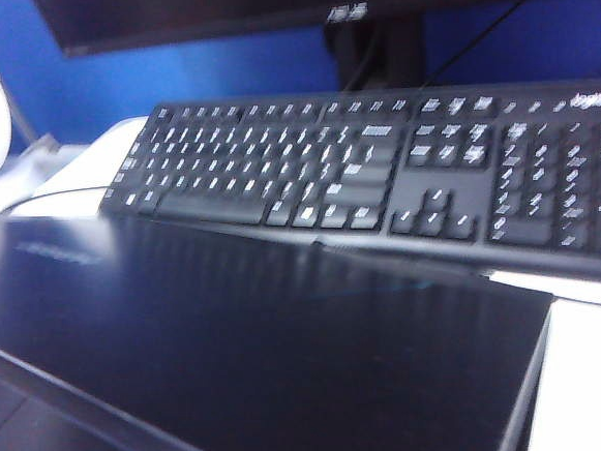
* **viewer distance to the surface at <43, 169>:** 82.5 cm.
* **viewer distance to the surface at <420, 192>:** 34.0 cm.
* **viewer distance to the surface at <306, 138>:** 40.8 cm.
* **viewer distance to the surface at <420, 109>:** 38.0 cm.
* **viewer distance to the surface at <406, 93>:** 39.3 cm.
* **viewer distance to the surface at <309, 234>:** 35.8 cm.
